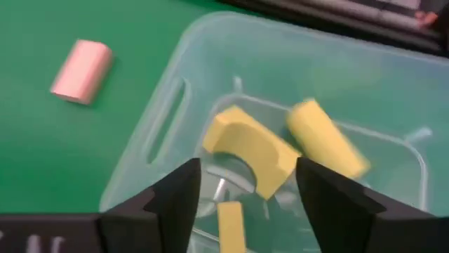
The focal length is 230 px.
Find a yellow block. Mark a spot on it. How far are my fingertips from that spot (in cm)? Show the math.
Where the fingertips would meet: at (247, 166), depth ~ 10.9 cm
Yellow block: at (237, 136), depth ~ 15.8 cm
Ahead = object depth - fingertip depth = 15.8 - 10.9 = 4.9 cm
Right of the fingertips ~ -0.2 cm
Down from the fingertips ~ -1.2 cm
Total distance = sqrt(ahead**2 + right**2 + down**2) = sqrt(4.9**2 + (-0.2)**2 + (-1.2)**2) = 5.0 cm
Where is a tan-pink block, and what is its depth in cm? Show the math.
Pixel: (75, 86)
Edge pixels: (68, 100), (97, 42)
Size in pixels = sqrt((97 - 68)**2 + (100 - 42)**2) = 65 px
True size ~ 6.3 cm
Depth = focal length * true size / size in pixels = 230 * 6.3 / 65 = 22.3 cm
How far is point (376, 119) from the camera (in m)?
0.172
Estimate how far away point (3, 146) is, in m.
0.206
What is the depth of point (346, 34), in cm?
21.5
